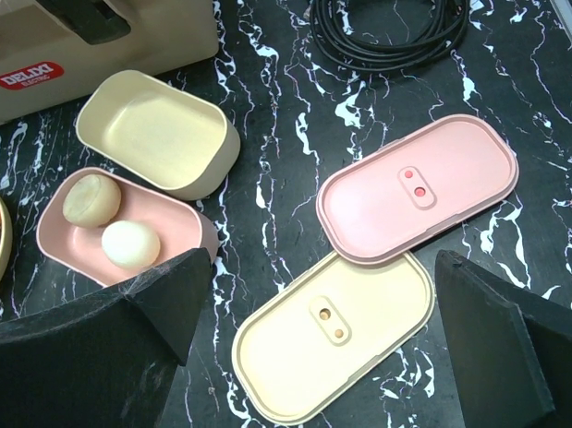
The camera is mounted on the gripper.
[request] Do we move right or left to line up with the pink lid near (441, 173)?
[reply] Right
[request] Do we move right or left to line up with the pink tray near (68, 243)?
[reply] Left
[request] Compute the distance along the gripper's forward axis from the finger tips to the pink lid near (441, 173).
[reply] Roughly 18.6 centimetres
